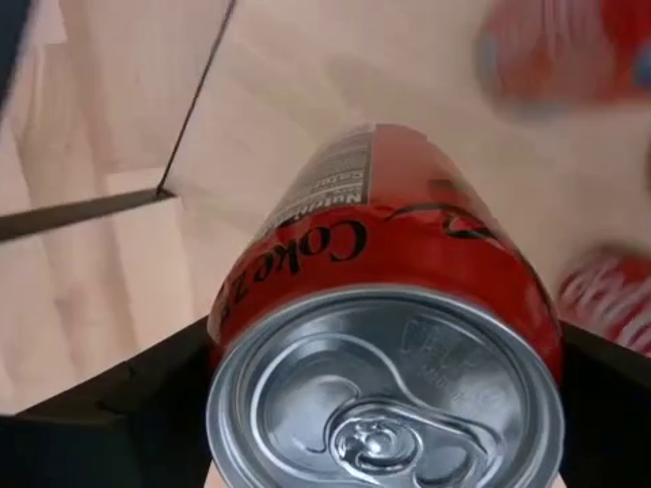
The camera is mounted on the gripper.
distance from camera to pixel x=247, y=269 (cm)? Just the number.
7.7
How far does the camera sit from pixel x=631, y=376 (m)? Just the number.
0.066
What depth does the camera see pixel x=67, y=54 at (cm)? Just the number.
26.3
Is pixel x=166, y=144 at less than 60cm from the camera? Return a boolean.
true
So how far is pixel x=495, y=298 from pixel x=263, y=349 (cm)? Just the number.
3.7
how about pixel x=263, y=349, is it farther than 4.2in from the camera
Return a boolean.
false
